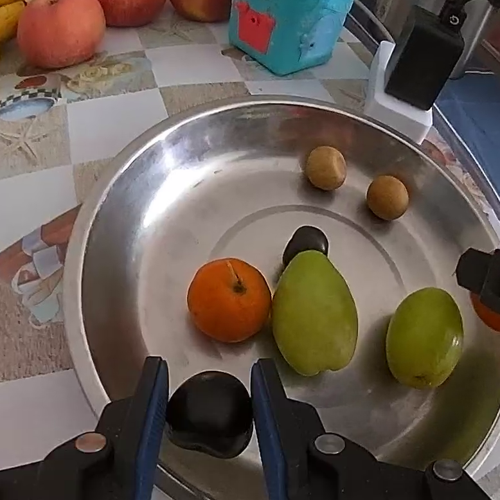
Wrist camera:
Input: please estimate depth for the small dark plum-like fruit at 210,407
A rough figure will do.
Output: 11 centimetres
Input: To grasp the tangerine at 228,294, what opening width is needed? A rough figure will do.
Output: 4 centimetres
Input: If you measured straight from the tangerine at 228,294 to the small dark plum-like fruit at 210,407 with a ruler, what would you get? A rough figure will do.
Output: 6 centimetres
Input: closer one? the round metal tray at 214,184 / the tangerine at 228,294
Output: the tangerine
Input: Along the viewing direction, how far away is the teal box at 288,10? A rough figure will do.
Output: 23 centimetres
